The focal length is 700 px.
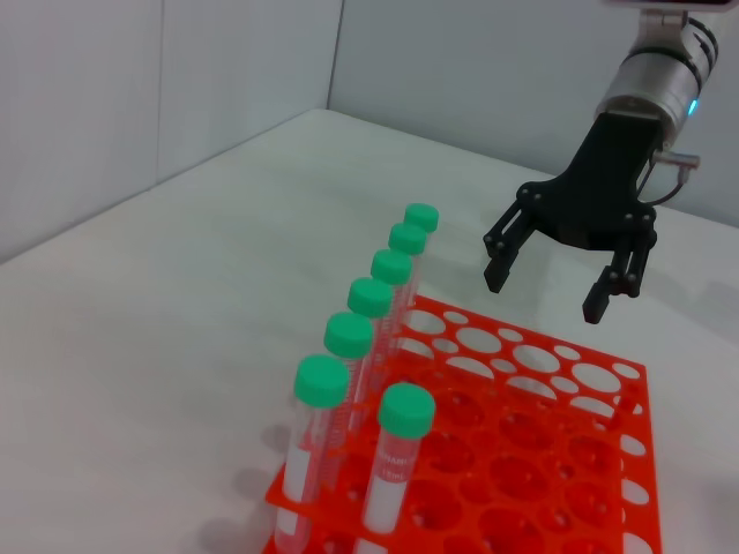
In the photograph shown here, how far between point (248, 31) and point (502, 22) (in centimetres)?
31.0

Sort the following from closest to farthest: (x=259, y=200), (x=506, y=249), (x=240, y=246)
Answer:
(x=506, y=249), (x=240, y=246), (x=259, y=200)

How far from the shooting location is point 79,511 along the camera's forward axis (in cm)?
33.7

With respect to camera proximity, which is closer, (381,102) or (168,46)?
(168,46)

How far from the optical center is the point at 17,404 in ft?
1.27

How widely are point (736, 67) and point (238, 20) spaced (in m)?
0.54

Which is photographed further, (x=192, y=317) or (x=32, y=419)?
(x=192, y=317)

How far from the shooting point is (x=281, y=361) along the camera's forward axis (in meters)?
0.46

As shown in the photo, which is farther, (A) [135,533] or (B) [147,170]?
(B) [147,170]

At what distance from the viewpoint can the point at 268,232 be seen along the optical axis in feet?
2.01

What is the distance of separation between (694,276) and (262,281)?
0.44 metres

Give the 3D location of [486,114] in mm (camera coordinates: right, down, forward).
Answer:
(157, -208, 886)

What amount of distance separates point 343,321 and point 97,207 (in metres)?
0.35

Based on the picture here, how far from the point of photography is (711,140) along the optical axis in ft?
2.68

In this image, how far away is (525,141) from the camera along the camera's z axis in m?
0.88

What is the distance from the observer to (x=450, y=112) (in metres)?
0.90

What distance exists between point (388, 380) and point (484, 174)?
49.0 centimetres

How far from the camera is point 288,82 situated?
82.6cm

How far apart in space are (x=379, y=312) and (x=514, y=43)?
0.61 metres

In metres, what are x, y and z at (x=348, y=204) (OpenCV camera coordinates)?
(-0.013, -0.074, 0.695)

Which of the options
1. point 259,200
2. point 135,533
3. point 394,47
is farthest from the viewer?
point 394,47

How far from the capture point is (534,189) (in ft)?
1.57

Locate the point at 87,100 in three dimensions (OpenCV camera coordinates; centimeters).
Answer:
(-20.2, -13.2, 52.3)
